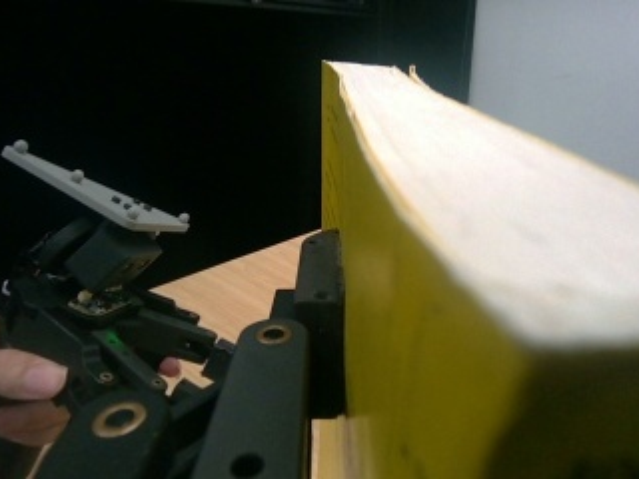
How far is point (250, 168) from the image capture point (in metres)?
1.464

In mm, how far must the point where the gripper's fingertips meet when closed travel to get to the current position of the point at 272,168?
1448

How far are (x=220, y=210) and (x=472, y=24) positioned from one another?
4.429ft

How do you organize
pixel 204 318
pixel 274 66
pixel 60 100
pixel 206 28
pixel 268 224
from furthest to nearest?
pixel 268 224 > pixel 274 66 > pixel 206 28 > pixel 60 100 > pixel 204 318

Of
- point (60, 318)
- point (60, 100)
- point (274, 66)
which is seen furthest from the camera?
point (274, 66)

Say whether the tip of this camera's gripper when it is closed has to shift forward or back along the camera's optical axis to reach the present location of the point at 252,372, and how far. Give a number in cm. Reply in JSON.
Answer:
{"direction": "back", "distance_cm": 4.1}

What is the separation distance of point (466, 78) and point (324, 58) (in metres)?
0.767

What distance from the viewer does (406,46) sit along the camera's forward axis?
161.8 centimetres

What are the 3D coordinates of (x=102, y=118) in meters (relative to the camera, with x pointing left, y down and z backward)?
(0.539, -0.302, -1.099)

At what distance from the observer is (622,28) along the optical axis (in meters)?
1.456

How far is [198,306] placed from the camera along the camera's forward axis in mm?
518

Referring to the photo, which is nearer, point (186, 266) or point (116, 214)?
point (116, 214)

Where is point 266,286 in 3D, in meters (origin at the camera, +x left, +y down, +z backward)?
(0.067, 0.060, -0.557)

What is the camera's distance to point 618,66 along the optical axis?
148.8 cm

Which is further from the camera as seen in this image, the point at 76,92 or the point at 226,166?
the point at 226,166

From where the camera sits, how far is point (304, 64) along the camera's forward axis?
4.805ft

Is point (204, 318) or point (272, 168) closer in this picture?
point (204, 318)

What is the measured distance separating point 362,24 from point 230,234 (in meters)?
0.880

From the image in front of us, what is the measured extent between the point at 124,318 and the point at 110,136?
1.028 metres

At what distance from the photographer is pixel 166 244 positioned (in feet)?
4.418

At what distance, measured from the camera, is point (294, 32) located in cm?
140.0

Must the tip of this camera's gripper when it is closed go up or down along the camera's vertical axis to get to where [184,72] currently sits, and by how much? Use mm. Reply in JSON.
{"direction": "up", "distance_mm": 467}

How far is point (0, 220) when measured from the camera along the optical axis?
3.233 ft

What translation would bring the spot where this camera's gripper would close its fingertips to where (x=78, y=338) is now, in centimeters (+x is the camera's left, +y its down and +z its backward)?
(12.2, 3.8, -8.8)

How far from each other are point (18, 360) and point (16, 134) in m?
1.002

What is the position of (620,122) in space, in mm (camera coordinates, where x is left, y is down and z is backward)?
(-1092, -425, -1521)

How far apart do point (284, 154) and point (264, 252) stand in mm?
937
